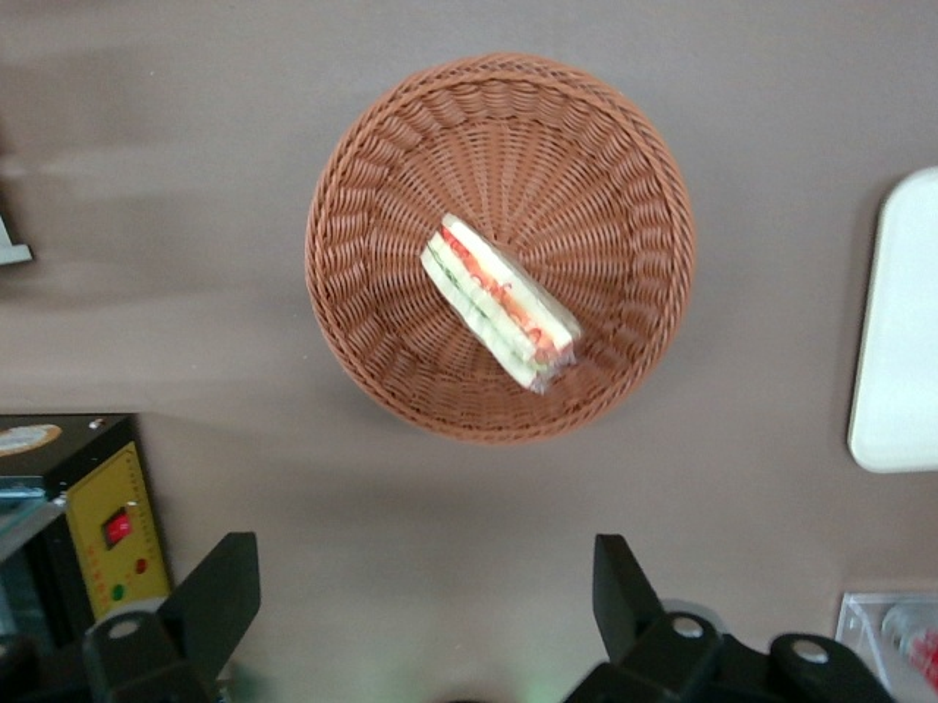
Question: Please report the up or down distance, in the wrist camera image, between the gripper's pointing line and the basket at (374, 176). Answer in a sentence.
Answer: That's 14.5 centimetres up, gripper frame.

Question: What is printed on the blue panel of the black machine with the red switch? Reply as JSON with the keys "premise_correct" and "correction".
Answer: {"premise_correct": false, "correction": "The panel with the red switch is yellow, not blue."}

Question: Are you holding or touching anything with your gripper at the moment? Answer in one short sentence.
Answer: No, the black gripper fingers are apart with nothing held between them.

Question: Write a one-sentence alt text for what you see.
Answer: A wrapped sandwich lies in a round woven basket on a grey surface, with a black and yellow machine and a white object near the edges.

